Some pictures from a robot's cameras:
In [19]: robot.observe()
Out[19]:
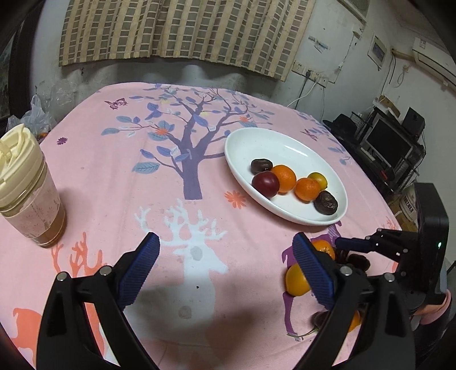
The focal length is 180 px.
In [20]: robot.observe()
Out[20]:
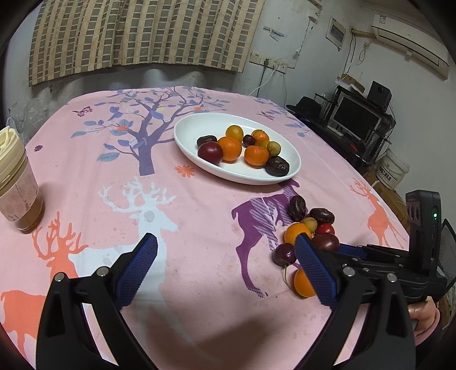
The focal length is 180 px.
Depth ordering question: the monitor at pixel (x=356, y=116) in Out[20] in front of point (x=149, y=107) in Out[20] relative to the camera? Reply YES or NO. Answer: NO
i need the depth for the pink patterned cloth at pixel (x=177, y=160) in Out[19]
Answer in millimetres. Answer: 274 mm
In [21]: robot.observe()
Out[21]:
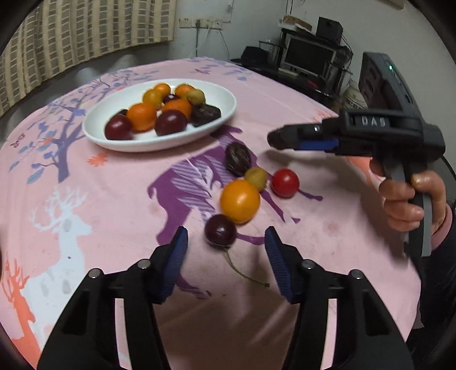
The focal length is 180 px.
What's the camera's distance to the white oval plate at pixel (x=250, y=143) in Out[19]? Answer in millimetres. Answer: 352 mm
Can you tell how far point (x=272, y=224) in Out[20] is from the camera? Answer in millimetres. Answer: 234 mm
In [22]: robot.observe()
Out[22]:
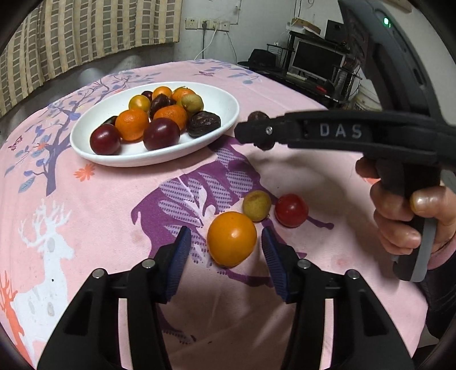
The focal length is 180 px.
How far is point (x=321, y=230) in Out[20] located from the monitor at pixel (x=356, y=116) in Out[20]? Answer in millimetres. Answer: 1489 mm
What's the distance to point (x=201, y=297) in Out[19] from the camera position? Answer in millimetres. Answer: 146 mm
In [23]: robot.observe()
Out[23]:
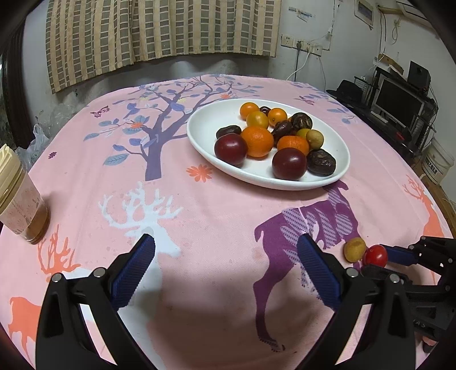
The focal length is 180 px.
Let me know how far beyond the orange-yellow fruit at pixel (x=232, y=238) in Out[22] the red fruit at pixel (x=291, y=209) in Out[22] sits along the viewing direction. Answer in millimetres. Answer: 28 mm
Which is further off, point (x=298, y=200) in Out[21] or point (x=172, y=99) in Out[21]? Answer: point (x=172, y=99) in Out[21]
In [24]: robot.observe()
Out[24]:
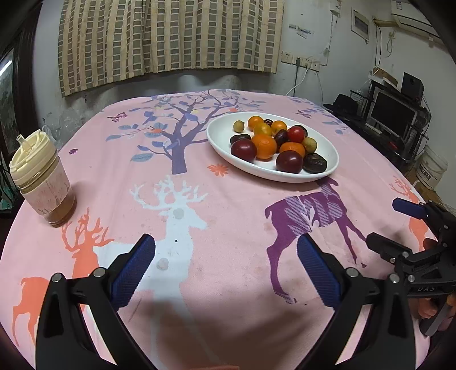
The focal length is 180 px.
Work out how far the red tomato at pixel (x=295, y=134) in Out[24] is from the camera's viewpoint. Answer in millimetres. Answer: 272 mm
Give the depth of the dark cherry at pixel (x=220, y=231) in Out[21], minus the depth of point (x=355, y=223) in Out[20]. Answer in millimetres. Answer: -144 mm
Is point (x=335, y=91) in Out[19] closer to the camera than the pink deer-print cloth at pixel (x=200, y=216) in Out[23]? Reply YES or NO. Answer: NO
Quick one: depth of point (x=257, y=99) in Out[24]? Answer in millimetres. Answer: 609 mm
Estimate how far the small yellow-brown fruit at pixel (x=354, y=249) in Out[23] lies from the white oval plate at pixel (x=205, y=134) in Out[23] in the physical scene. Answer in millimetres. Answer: 249 mm
